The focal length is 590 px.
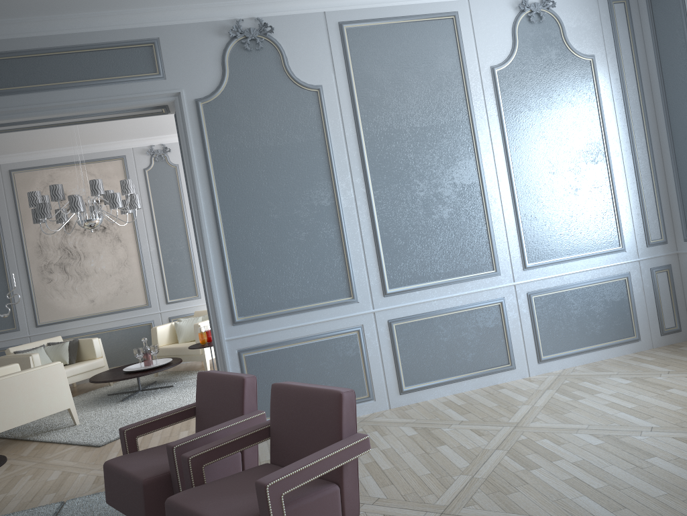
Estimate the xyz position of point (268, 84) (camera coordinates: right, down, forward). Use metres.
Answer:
(-0.48, -1.05, 3.84)

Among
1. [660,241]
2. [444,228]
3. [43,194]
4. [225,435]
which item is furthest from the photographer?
[43,194]

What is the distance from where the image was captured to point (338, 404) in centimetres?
212

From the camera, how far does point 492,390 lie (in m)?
4.00

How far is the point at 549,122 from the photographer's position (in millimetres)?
4233

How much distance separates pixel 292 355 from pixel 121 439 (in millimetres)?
1292

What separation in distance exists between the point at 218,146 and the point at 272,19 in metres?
0.90

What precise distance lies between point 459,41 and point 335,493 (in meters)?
3.16

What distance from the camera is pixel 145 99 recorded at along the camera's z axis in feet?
12.1

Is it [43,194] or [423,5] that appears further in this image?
[43,194]

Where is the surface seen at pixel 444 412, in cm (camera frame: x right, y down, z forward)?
(63, 102, 370)

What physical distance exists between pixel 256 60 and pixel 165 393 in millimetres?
3312

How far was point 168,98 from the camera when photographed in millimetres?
3719

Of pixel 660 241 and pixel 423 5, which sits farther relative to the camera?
pixel 660 241

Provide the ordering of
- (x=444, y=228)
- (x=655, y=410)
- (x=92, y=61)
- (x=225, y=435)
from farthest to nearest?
(x=444, y=228)
(x=92, y=61)
(x=655, y=410)
(x=225, y=435)

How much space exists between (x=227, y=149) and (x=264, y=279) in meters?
0.86

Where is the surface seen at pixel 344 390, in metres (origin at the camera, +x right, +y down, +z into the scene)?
(0.00, 0.52, 2.15)

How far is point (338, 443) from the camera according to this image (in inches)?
81.2

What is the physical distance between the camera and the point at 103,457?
13.0 ft

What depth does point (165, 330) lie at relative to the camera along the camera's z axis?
6.59 metres

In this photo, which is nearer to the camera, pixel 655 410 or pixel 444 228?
pixel 655 410

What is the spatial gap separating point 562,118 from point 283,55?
6.63ft

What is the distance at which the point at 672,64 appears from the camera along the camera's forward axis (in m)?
4.18
